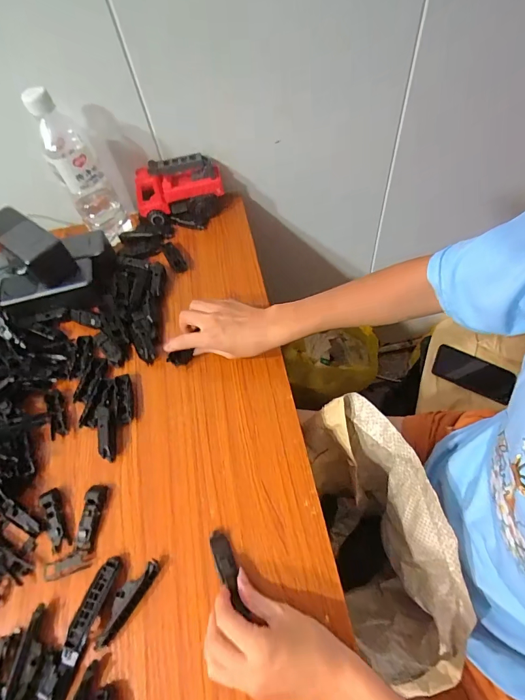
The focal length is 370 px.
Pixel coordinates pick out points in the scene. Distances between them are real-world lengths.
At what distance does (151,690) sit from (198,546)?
4.66 inches

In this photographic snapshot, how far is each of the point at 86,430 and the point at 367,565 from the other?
51.5 cm

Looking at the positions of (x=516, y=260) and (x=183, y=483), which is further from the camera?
(x=183, y=483)

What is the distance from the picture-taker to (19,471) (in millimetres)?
421

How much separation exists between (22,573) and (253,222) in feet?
2.022

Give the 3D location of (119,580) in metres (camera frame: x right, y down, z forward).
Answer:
(-0.141, 0.228, 0.354)

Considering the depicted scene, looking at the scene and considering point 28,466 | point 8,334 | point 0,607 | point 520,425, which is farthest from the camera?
point 8,334

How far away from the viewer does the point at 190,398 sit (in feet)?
1.513

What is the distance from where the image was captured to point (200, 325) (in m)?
0.442

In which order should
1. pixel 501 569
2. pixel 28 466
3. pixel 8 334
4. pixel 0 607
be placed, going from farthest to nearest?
1. pixel 8 334
2. pixel 28 466
3. pixel 0 607
4. pixel 501 569

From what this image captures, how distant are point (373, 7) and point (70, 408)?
58.3cm

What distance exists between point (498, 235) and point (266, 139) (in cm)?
41.4

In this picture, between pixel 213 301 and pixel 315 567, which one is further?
pixel 213 301

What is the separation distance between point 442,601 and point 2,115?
34.37 inches

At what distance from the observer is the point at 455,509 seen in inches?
16.05

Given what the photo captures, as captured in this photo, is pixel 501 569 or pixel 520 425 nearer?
pixel 520 425

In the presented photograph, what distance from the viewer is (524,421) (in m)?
0.270

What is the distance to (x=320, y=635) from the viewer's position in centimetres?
28.8

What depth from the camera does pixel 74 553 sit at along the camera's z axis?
370 millimetres

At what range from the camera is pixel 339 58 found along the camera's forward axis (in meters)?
0.462

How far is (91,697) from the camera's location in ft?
1.000

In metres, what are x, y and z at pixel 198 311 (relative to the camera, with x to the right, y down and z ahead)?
(-0.079, -0.047, 0.456)

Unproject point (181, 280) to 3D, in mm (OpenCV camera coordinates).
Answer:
(-125, -107, 577)
